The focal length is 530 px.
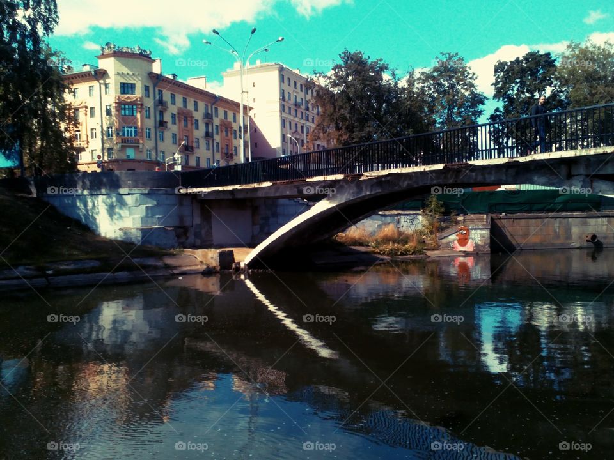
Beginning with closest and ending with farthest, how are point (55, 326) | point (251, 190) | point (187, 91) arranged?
point (55, 326)
point (251, 190)
point (187, 91)

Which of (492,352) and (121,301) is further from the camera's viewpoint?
(121,301)

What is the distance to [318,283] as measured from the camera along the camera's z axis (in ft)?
71.3

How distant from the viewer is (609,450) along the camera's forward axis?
6.26m

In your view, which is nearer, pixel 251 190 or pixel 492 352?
pixel 492 352

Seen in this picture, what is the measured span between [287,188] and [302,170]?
1.70 metres

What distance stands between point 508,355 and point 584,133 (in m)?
6.51

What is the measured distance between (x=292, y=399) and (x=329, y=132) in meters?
31.8

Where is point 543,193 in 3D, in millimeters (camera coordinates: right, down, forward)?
(16362, -2502, 36625)

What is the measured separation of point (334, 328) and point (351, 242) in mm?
19200

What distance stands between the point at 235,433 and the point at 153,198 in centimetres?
2153

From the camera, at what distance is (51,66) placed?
27984 mm

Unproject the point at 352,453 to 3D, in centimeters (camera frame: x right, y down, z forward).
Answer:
(54, 269, 638)

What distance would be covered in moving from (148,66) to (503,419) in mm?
61984

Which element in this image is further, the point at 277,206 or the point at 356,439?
the point at 277,206

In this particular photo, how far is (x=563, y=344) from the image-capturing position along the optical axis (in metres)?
11.1

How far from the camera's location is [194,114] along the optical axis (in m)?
68.9

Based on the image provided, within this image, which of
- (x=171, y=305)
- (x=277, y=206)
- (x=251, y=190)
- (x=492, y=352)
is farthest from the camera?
(x=277, y=206)

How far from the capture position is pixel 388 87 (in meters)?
36.5

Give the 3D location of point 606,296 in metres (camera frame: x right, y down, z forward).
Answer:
(9.88, 2.20, 17.44)

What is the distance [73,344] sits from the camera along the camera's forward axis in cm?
1198

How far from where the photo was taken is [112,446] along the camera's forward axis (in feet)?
21.7

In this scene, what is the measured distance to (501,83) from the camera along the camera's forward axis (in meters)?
42.7
